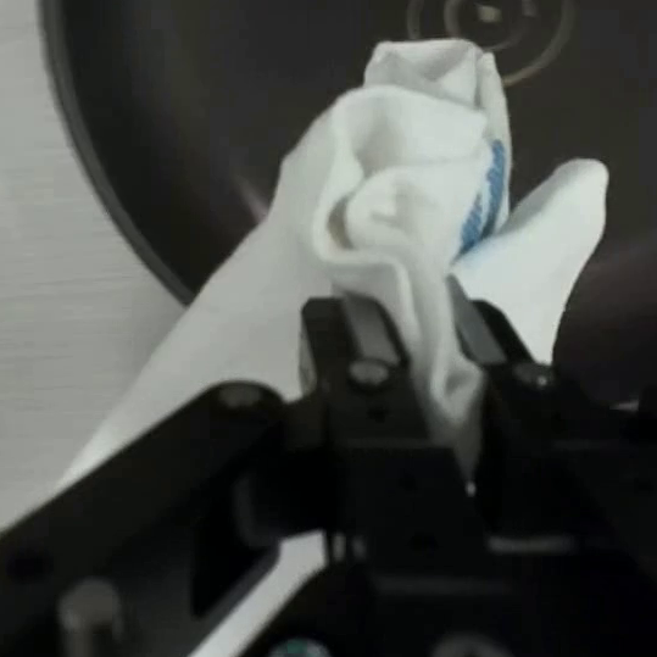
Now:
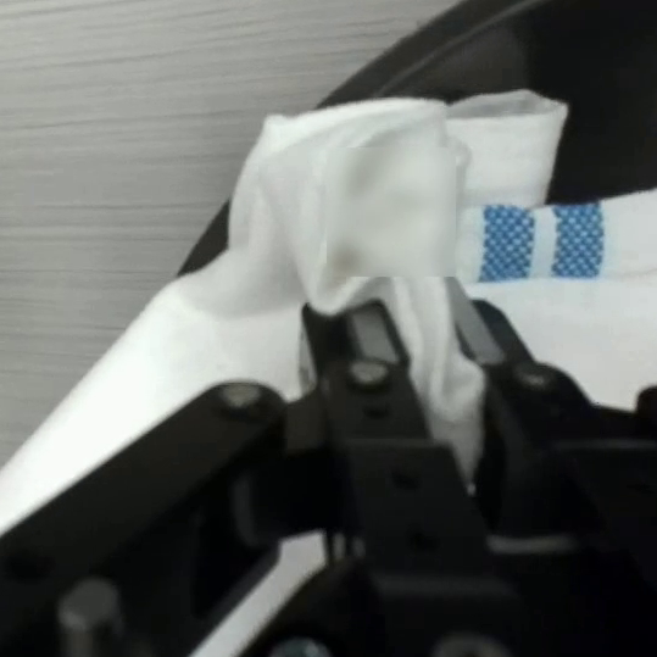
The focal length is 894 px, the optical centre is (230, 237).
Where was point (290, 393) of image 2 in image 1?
moved
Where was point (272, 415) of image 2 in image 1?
on the gripper
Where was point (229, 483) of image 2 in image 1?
on the gripper
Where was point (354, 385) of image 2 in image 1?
on the gripper
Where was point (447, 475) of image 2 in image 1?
on the gripper
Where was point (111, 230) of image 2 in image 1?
out of view
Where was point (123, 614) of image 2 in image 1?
on the gripper
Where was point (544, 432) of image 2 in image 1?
on the gripper
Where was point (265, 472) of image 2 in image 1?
on the gripper
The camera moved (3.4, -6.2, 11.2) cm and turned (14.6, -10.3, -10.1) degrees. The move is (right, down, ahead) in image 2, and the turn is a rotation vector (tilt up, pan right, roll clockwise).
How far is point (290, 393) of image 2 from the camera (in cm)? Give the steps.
Match in image 1: it moved, so can't triangulate
Depth by eye ≈ 16.5 cm
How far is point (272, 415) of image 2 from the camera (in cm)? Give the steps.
Match in image 1: it moves with the camera, so can't triangulate
Depth by eye ≈ 11.8 cm
